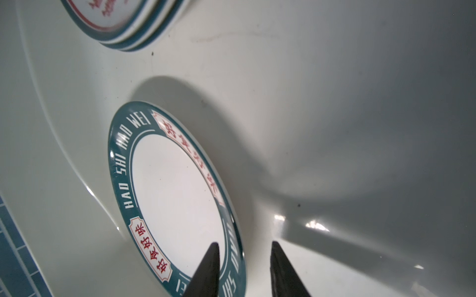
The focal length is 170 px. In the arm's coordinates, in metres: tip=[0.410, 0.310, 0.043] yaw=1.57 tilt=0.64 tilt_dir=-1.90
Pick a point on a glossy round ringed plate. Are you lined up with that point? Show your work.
Glossy round ringed plate: at (176, 207)
Going straight down, the gripper lands at: (241, 249)
Error right in the image ≈ -0.072 m
Error up in the image ≈ -0.004 m
Image right, in the arm's axes = (cos(yaw), sin(yaw)) = (cos(1.57), sin(1.57)) = (0.001, 1.000)
Image up, in the arm's axes = (-sin(yaw), cos(yaw)) = (-1.000, 0.001)
Move = error right × image right + error up × image up = -0.072 × (0.001, 1.000) + (-0.004) × (-1.000, 0.001) = (0.004, -0.072) m
Goal = tip + move = (0.410, 0.310) + (0.004, -0.072) = (0.414, 0.238) m
Length of the move = √(0.004² + (-0.072)²) = 0.072 m
Lined up (within 0.02 m)? 0.072 ≥ 0.02, so no
